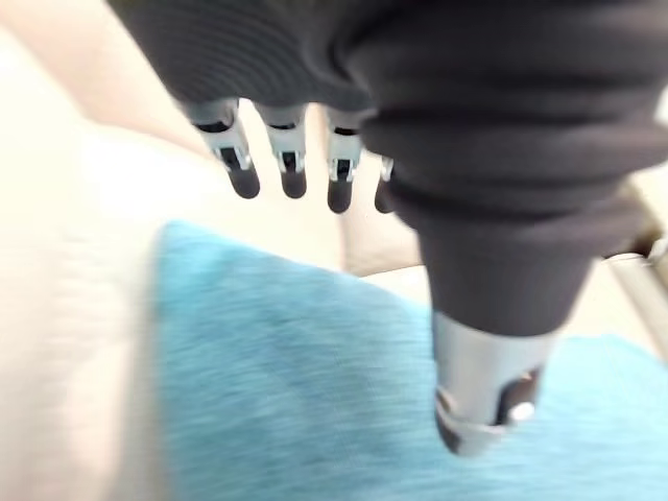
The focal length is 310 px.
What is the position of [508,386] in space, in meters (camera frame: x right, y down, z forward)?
(0.036, 0.027, 0.068)

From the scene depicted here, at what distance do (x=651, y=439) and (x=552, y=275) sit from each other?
0.155 metres

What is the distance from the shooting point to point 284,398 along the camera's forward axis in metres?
0.119

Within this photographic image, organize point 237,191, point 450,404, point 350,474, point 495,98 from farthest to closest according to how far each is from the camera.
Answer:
point 237,191, point 350,474, point 450,404, point 495,98

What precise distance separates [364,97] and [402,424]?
0.111 meters

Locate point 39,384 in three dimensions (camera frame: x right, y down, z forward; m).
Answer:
(-0.095, 0.039, 0.098)

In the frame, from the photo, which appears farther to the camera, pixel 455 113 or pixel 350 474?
pixel 350 474

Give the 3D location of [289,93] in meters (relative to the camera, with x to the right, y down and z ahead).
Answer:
(-0.013, -0.042, 0.080)

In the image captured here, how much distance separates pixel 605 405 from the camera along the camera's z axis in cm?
14.4

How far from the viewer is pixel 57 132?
0.463 feet

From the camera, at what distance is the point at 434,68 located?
4.5 centimetres

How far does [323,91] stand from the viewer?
0.077 meters

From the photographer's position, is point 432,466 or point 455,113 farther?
point 432,466

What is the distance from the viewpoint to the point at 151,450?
0.107 m

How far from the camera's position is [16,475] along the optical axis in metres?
0.084

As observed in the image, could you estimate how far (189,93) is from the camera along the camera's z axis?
90 millimetres

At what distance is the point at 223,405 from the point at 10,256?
89 millimetres

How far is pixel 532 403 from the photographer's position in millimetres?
74

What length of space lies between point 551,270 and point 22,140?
0.187 meters

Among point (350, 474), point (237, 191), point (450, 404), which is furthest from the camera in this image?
point (237, 191)

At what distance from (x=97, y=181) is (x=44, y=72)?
9.3cm

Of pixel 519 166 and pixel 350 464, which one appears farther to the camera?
pixel 350 464
